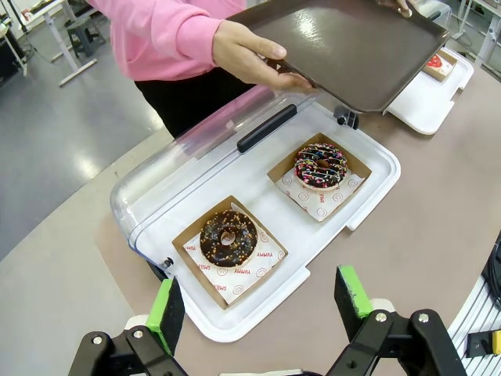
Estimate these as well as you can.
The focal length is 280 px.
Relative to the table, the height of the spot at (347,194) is 1.5 cm.
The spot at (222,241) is 2.7 cm above the table.
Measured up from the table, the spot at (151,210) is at 0.0 cm.
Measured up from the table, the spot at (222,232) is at 3.2 cm.
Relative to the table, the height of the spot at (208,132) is 5.1 cm.
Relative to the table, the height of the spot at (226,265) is 2.5 cm.
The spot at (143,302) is 0.0 cm above the table.
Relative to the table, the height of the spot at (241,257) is 3.0 cm.
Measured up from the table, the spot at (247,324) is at 2.1 cm.
